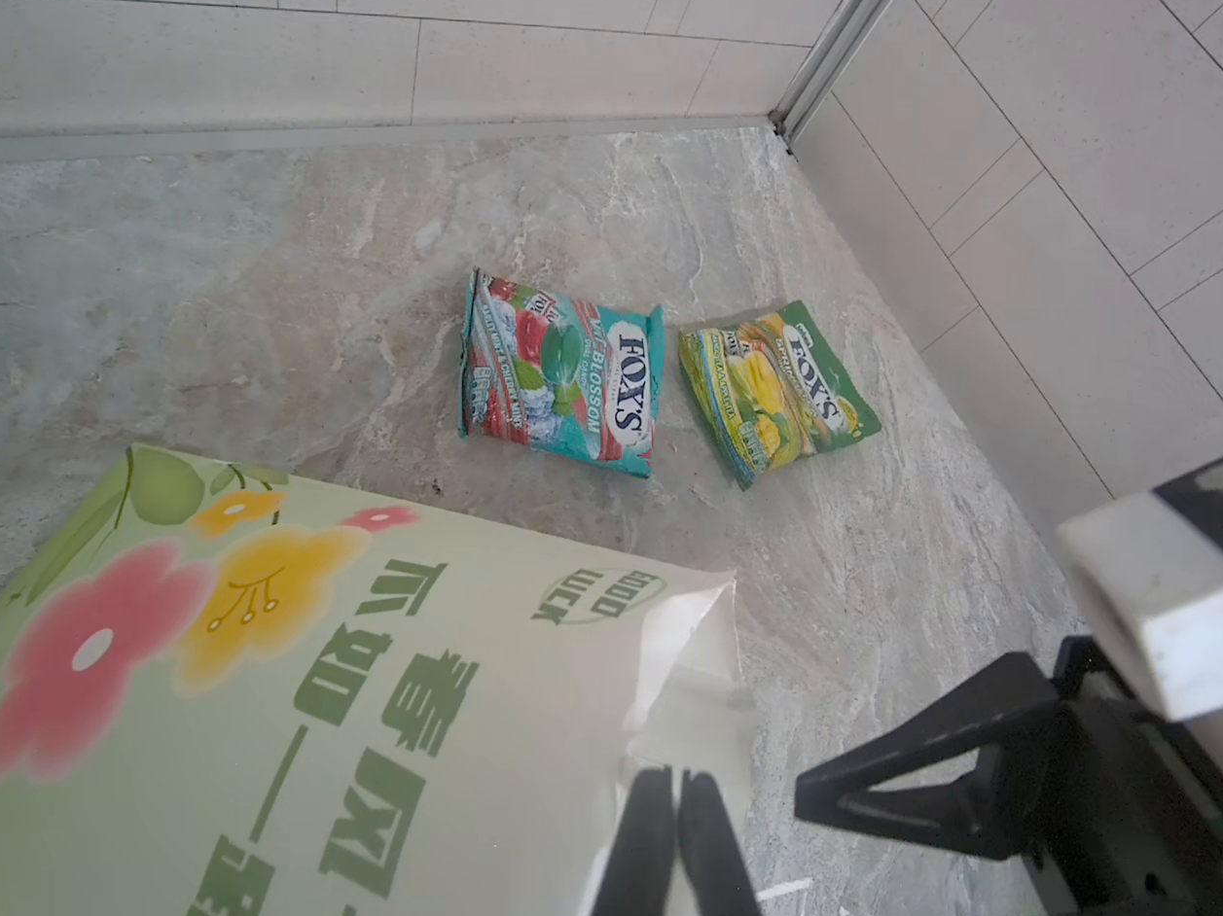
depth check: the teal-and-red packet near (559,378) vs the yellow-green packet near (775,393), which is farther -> The yellow-green packet.
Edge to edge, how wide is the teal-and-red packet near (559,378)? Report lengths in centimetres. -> Roughly 14.6 cm.
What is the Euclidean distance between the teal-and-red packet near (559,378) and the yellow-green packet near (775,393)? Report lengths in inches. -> Roughly 7.9 in.
